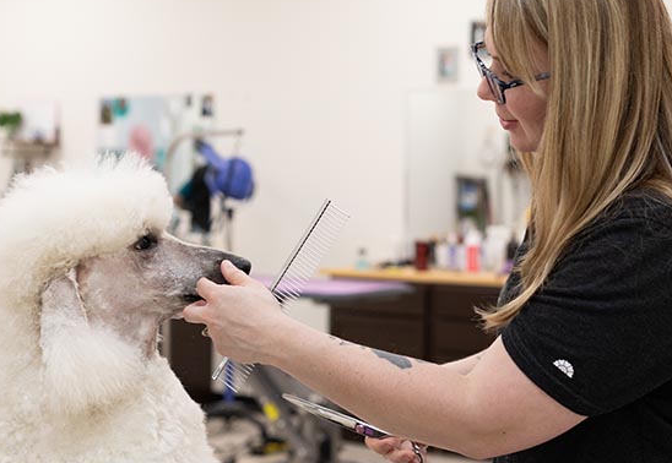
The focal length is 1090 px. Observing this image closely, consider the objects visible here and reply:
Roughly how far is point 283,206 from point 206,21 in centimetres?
130

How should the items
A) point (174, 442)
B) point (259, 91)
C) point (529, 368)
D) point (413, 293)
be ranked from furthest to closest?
point (259, 91)
point (413, 293)
point (174, 442)
point (529, 368)

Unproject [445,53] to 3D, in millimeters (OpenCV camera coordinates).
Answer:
(592, -962, 5904)

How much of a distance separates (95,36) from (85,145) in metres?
0.72

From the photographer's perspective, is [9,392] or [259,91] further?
[259,91]

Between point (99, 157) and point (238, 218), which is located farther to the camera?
point (238, 218)

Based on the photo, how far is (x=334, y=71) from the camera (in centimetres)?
627

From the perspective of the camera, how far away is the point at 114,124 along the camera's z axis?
7105 mm

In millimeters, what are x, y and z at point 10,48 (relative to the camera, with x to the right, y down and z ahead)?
(-2263, -1274, 7563)

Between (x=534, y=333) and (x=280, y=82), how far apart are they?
5.43 m

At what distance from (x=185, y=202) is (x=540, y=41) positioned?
187 inches

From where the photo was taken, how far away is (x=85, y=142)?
7.26 meters

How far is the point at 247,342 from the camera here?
4.12 ft

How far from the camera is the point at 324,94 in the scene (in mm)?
6306

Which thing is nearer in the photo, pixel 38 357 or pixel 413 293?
pixel 38 357

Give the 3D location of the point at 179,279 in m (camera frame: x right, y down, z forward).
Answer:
(-0.21, 0.06, 1.45)

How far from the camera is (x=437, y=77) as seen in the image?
19.5 ft

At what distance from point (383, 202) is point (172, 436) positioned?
473 cm

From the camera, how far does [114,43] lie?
7.11 meters

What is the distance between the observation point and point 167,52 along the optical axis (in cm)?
690

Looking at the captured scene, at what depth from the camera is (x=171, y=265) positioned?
1455 millimetres

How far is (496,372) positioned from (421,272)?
4.35 m

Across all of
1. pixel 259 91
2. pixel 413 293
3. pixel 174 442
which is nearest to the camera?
pixel 174 442
